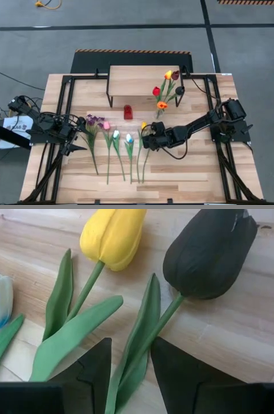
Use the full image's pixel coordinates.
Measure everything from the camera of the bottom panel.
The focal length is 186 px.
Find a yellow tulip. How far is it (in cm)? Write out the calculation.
Position in the image: (111, 234)
Endpoints: (85, 224), (139, 243)
Apparent size = √((139 − 85)² + (243 − 224)²) = 57 px
Actual size ≈ 3.1 cm
Depth = focal length × actual size / apparent size = 186 × 3.1 / 57 = 10.1 cm
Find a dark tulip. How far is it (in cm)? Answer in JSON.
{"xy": [211, 254], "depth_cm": 7.0}
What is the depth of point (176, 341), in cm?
9.5
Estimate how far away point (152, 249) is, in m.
0.109
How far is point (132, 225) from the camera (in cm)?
9.5
